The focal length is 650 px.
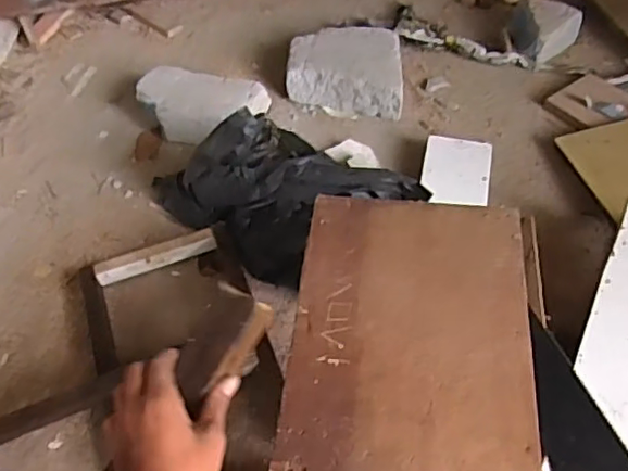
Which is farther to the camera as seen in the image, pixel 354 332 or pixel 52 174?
pixel 52 174

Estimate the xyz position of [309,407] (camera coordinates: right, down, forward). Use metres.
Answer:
(-0.004, 0.152, 0.569)

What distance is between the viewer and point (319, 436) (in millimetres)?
552

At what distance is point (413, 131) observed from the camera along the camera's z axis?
109.8cm

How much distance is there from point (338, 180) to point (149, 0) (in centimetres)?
66.4

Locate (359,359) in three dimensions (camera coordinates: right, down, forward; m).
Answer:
(0.042, 0.115, 0.597)

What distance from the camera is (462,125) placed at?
3.658ft

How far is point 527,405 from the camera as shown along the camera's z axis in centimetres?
56.1

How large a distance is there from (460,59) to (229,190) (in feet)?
1.835

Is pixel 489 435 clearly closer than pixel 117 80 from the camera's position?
Yes

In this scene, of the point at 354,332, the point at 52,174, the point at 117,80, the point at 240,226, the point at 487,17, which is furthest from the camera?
the point at 487,17

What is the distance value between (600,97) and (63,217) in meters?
0.920

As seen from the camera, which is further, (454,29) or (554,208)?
(454,29)

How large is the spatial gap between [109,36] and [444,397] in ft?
3.396

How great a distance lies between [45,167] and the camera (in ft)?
3.477

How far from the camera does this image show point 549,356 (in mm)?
793

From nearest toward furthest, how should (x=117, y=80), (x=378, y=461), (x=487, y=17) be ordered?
1. (x=378, y=461)
2. (x=117, y=80)
3. (x=487, y=17)

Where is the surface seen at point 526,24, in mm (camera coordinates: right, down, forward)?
(403, -401, 1224)

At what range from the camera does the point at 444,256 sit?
26.28 inches

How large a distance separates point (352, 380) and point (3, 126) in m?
0.852

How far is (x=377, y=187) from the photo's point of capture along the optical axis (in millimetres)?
954

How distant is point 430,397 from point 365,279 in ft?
0.460

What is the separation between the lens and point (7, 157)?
1.075m
